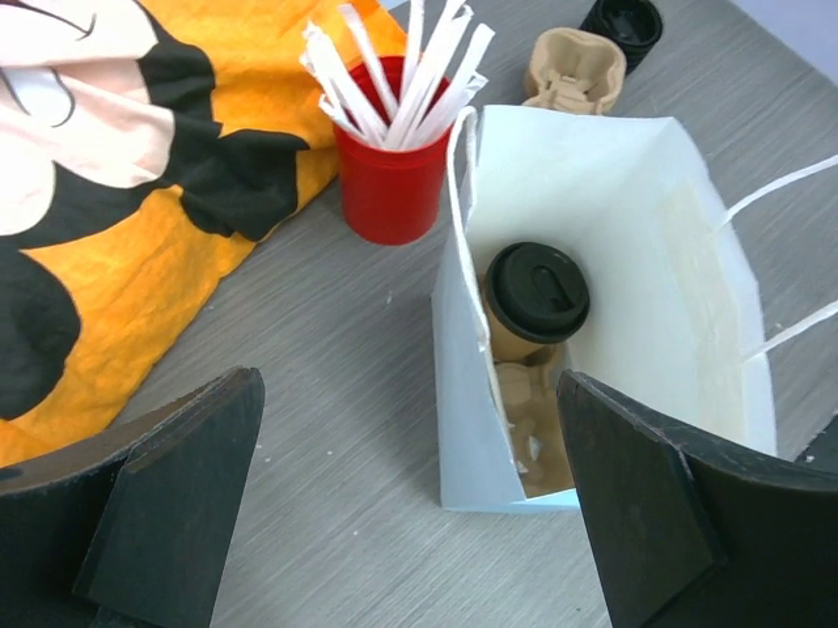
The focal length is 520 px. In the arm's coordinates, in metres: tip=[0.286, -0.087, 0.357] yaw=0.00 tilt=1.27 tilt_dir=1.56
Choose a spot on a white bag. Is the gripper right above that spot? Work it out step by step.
White bag: at (618, 192)
Spot straight below the gripper: (395, 480)
Offset right in the image ≈ 0.146 m
Offset up in the image ≈ 0.170 m
Image right, in the arm's axes = (cos(yaw), sin(yaw)) = (cos(0.00), sin(0.00)) = (1.000, 0.000)
Image up, in the arm's axes = (-sin(yaw), cos(yaw)) = (0.000, 1.000)
Move = offset right × image right + offset up × image up = 0.146 × (1.000, 0.000) + 0.170 × (0.000, 1.000) = (0.146, 0.170) m
Goal = tip + move = (0.286, -0.087) + (0.146, 0.170) = (0.432, 0.083) m
Length of the move = √(0.146² + 0.170²) = 0.224 m
Lined up (within 0.02 m)? 0.224 ≥ 0.02, so no
